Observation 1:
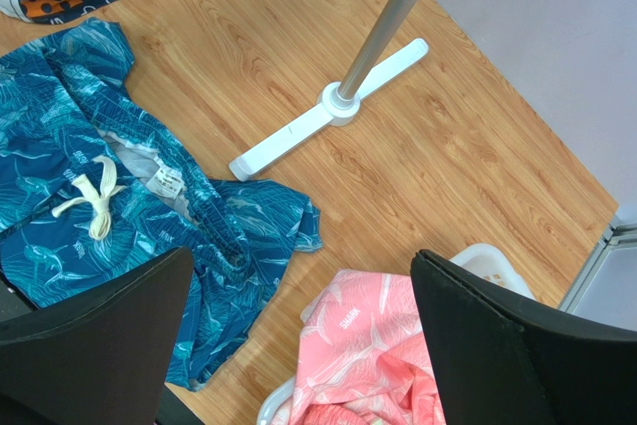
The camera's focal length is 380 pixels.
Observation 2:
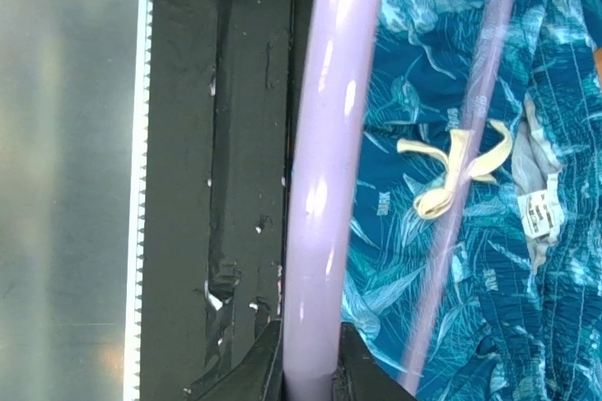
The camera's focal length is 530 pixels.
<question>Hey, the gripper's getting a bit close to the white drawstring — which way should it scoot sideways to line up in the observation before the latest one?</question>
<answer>left</answer>
